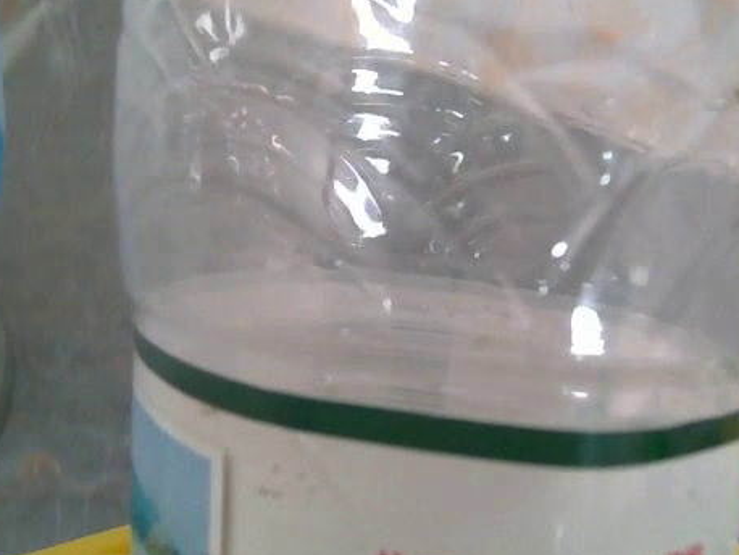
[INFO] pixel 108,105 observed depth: 19.4 in.
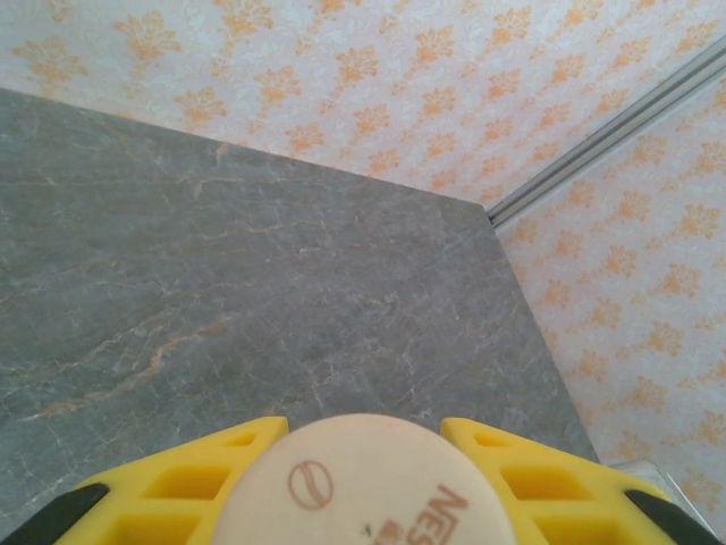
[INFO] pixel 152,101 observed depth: 19.2 in.
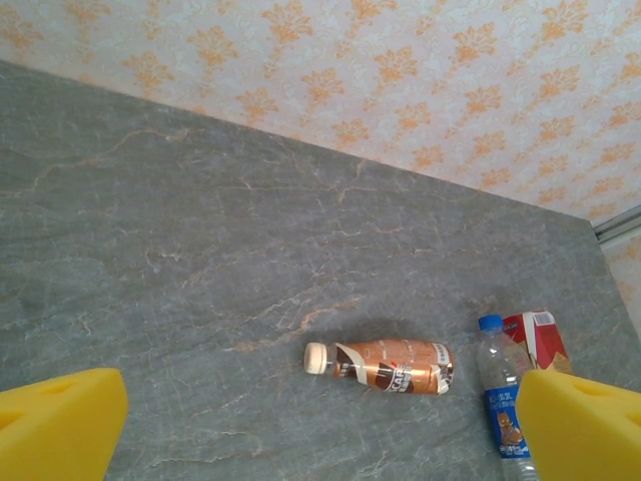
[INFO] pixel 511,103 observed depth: 21.5 in.
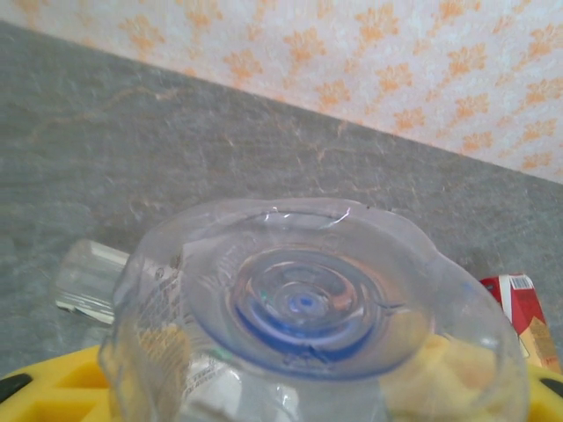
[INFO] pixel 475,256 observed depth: 21.3 in.
